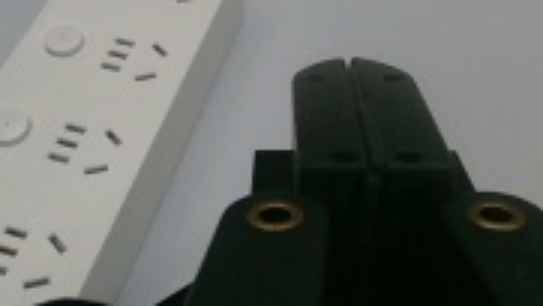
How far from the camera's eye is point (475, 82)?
0.931 ft

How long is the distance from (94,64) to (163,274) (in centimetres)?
8.4

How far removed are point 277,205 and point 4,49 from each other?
0.252 m

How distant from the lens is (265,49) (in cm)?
29.6

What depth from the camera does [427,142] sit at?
0.294ft

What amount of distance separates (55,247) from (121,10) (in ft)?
0.344

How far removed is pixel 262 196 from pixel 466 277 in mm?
26

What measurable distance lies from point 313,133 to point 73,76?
0.178m

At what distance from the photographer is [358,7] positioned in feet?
1.017

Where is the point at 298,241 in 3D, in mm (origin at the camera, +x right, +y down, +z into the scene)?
(3, 10, 73)

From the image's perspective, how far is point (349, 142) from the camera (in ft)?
0.296

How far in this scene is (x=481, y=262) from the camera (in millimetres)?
69

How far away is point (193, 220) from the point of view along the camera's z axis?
0.250 meters

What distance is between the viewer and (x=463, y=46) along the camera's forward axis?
29.5cm

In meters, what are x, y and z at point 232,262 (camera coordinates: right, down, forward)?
(-0.004, 0.012, 0.070)

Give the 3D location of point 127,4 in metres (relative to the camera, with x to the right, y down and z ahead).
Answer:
(-0.059, -0.061, 0.270)

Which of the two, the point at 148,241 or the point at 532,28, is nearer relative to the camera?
the point at 148,241

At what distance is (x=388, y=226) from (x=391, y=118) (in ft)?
0.063

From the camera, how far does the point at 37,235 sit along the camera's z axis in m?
0.214
